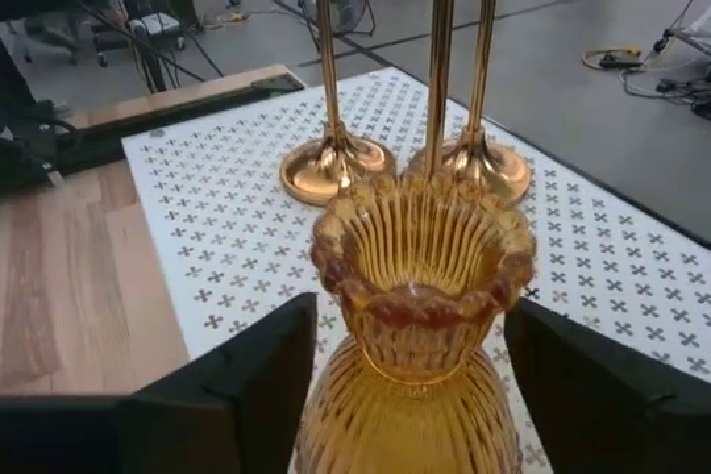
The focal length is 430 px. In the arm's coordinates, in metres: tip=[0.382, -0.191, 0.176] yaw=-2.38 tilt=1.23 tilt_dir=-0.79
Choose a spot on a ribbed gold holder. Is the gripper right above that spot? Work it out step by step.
Ribbed gold holder: at (337, 158)
Going straight down, the gripper lands at: (415, 314)
Offset right in the image ≈ -0.032 m
Offset up in the image ≈ 0.130 m
Image right, in the arm's axes = (cos(yaw), sin(yaw)) = (cos(-2.38), sin(-2.38)) = (-0.724, -0.690)
Image up, in the arm's axes = (-sin(yaw), cos(yaw)) = (0.690, -0.724)
Move = offset right × image right + offset up × image up = -0.032 × (-0.724, -0.690) + 0.130 × (0.690, -0.724) = (0.113, -0.072) m
Target = tip + move = (0.382, -0.191) + (0.113, -0.072) = (0.495, -0.263) m
Length of the move = √(0.113² + (-0.072)²) = 0.134 m
Lined up (within 0.02 m)? 0.134 ≥ 0.02, so no
